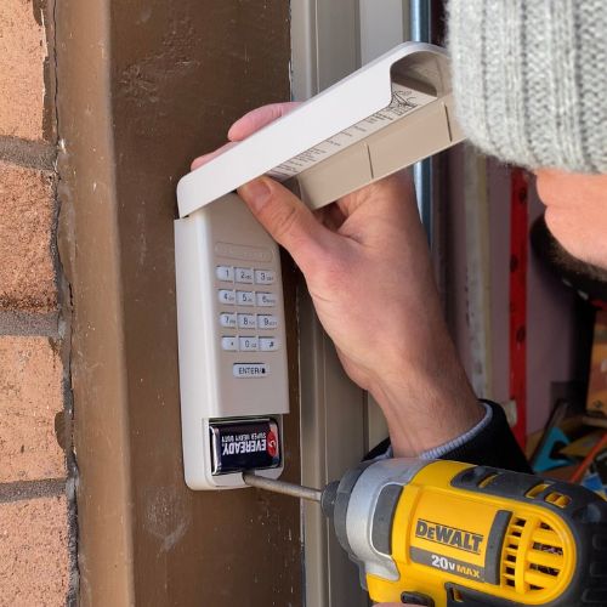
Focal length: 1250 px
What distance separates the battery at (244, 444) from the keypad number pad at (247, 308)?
Roughly 5.2 cm in a straight line.
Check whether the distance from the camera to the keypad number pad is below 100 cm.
yep
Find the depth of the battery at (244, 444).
I'd estimate 48.0 cm.
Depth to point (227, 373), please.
Roughly 47.2 cm from the viewpoint.
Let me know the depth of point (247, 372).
I'd estimate 47.9 cm.
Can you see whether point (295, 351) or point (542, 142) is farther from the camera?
Point (295, 351) is further away.
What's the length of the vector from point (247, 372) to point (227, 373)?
1.0 cm
